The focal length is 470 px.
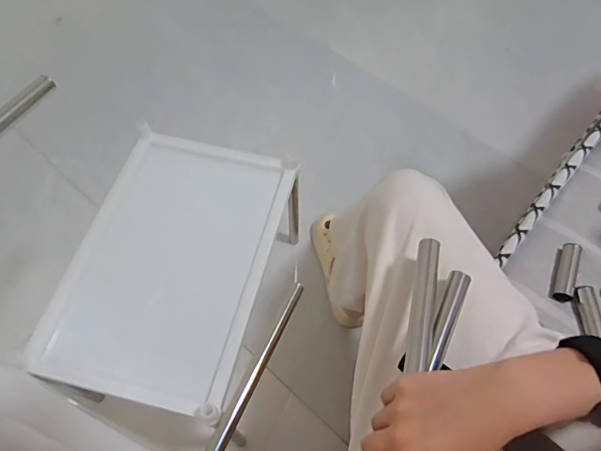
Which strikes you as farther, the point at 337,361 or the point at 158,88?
the point at 158,88

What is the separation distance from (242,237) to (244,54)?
0.777 meters

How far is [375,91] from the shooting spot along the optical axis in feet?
4.529

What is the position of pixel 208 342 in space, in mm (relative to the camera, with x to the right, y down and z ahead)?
(-174, 222, 899)

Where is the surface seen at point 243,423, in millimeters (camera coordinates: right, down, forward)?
(-105, 368, 879)

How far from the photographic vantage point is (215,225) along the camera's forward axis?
944mm

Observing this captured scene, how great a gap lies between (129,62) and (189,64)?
18.0 centimetres

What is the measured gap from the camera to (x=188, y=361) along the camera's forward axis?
87.0cm

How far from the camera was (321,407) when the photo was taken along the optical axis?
0.909 metres

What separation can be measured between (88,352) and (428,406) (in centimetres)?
63.1

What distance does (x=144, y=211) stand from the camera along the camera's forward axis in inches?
34.69

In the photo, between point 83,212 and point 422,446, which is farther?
point 83,212

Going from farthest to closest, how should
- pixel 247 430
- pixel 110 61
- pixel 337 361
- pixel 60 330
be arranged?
pixel 110 61 → pixel 337 361 → pixel 247 430 → pixel 60 330

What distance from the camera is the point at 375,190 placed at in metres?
0.605

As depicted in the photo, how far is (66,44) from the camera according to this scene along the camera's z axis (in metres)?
1.440

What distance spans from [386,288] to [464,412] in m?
0.210

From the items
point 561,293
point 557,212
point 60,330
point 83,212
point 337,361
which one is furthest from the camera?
point 83,212

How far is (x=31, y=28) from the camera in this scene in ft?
4.666

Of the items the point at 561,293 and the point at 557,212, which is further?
the point at 557,212

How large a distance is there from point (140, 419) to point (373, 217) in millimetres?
533

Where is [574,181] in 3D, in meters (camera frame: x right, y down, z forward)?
(0.386, -0.063, 0.668)

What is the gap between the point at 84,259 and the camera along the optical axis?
82.0 cm
